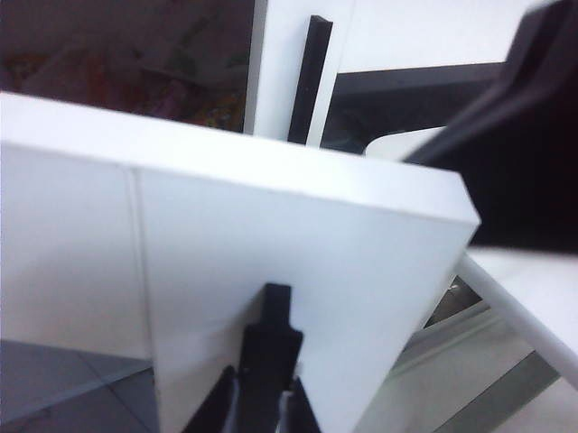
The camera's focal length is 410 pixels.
Is point (43,222) farther from the camera than point (214,332), or is it the other way around? Use a full sentence. Answer: Between point (43,222) and point (214,332), the more distant from the lens is point (214,332).
Is point (221,202) farther from the camera than point (488,244), or is it the other way around? Use a full sentence. Answer: Between point (221,202) and point (488,244), the more distant from the lens is point (488,244).
Is point (342,346) farther from the camera than point (34,356), or is it the other way around? Use a full sentence. Answer: Between point (342,346) and point (34,356), the more distant from the lens is point (34,356).
Please report the distance between the lens and point (223,289). Use a full sentence. Answer: Point (223,289) has a depth from the camera of 9.6 centimetres.
